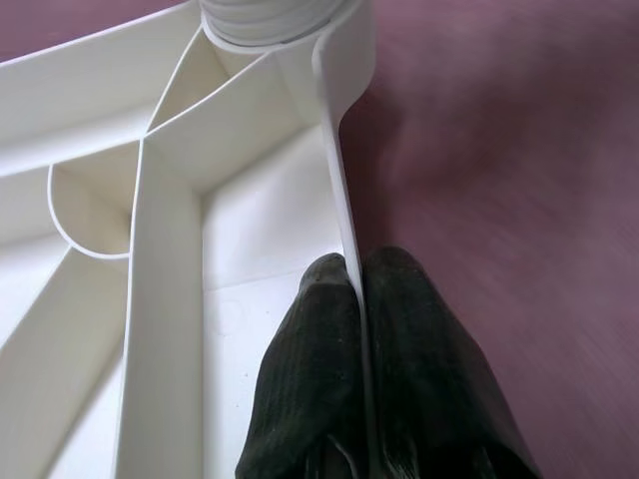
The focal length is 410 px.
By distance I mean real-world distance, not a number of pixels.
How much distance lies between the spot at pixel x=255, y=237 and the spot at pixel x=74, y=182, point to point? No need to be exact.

approx 74 mm

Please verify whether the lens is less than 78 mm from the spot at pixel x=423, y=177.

no

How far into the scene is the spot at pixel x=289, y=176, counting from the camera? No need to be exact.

The spot at pixel x=289, y=176 sits about 158 mm away.

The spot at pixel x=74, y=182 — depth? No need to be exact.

157 mm.

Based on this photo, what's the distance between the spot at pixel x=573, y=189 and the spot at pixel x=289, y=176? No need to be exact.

102 mm or so.

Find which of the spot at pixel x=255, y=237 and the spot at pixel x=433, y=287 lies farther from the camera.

Farther: the spot at pixel x=255, y=237

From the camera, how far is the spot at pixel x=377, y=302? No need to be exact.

70 mm, roughly.

